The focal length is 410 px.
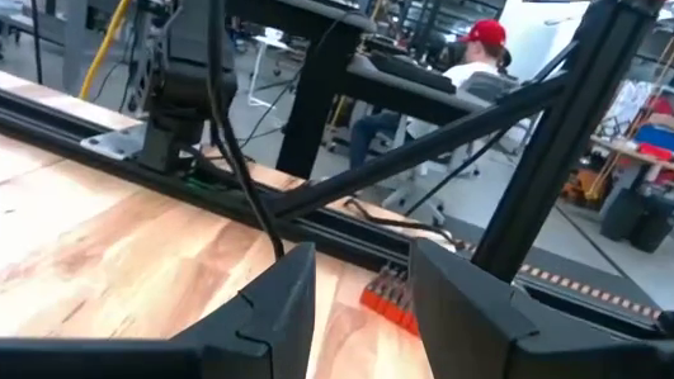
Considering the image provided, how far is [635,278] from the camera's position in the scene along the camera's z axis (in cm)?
295.5

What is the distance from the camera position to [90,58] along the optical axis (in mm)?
2462

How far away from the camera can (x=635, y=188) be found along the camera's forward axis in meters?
3.742

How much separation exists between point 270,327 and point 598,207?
497.0cm

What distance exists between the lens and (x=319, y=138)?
2.805 ft

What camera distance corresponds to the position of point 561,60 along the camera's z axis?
355 mm

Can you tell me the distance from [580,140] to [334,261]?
25.1cm

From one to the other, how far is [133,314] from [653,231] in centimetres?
443.4

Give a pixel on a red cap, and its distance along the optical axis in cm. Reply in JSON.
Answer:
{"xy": [486, 33], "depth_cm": 216.2}

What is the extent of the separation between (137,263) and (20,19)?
3195 millimetres

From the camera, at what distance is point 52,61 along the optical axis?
2.901 m

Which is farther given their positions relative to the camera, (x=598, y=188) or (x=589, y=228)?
(x=598, y=188)

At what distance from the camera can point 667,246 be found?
4.089 m

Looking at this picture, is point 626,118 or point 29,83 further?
point 626,118

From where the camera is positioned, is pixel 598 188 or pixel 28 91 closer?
pixel 28 91

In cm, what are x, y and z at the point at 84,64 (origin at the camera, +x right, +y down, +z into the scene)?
(-155.6, -77.4, 247.6)

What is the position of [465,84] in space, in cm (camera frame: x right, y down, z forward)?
(63.9, -52.8, 206.2)

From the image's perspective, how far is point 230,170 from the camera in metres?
0.491
